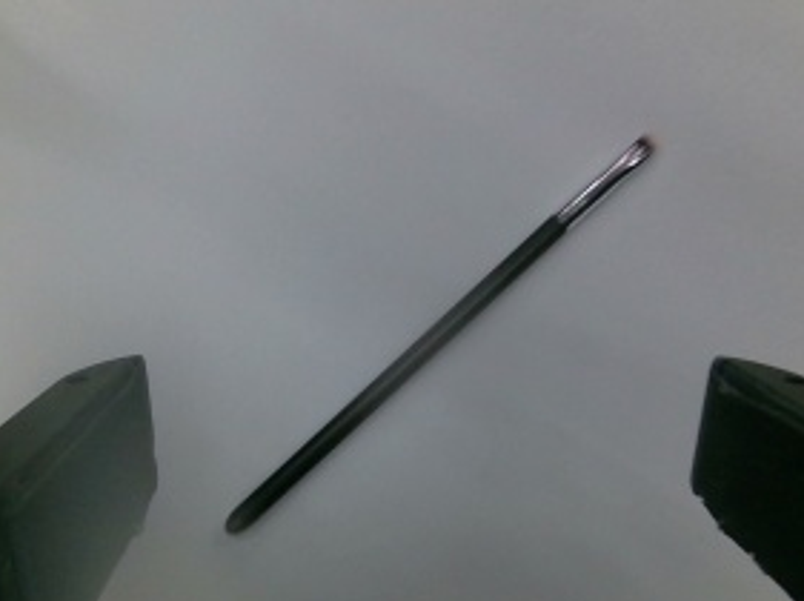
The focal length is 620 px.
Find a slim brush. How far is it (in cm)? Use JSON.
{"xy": [436, 336], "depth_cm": 16.0}
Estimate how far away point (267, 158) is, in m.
0.17
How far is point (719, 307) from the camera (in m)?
0.16
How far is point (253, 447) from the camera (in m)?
0.16
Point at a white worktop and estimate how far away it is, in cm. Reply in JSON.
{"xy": [193, 130], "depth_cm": 17.2}
